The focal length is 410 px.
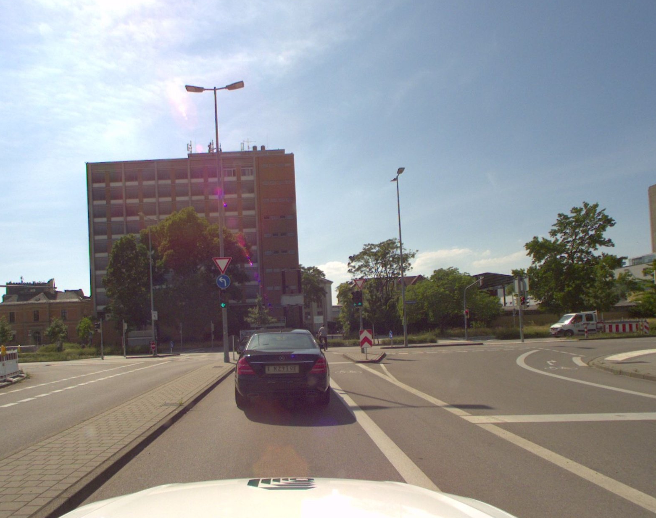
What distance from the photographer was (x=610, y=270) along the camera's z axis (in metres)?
50.8

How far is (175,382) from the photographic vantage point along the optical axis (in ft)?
32.9

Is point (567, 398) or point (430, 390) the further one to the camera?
point (430, 390)

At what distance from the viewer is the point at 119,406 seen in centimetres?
678

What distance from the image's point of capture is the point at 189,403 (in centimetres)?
732

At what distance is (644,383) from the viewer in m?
10.4

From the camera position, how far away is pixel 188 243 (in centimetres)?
5515

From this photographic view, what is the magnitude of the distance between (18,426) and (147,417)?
2.35 meters

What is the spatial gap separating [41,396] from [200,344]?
48828 millimetres

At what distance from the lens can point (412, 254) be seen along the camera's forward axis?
249 feet

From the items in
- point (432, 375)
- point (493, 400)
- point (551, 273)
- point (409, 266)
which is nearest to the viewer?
point (493, 400)

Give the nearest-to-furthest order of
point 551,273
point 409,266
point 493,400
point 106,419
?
point 106,419
point 493,400
point 551,273
point 409,266

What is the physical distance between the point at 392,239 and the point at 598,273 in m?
32.2

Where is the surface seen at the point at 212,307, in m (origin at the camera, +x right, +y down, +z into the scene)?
(-16.23, 6.63, 54.90)

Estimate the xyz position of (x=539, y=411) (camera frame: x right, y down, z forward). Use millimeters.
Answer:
(3574, 2613, 7213)

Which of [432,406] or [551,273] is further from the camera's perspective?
[551,273]

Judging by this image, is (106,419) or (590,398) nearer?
(106,419)

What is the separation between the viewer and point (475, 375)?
1237 cm

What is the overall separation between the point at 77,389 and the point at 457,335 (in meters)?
45.3

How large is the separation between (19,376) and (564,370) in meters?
20.0

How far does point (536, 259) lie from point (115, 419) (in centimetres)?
5758

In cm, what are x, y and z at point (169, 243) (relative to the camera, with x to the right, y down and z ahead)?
(-2229, -218, 5526)

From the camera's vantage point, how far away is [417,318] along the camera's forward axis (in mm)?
59356
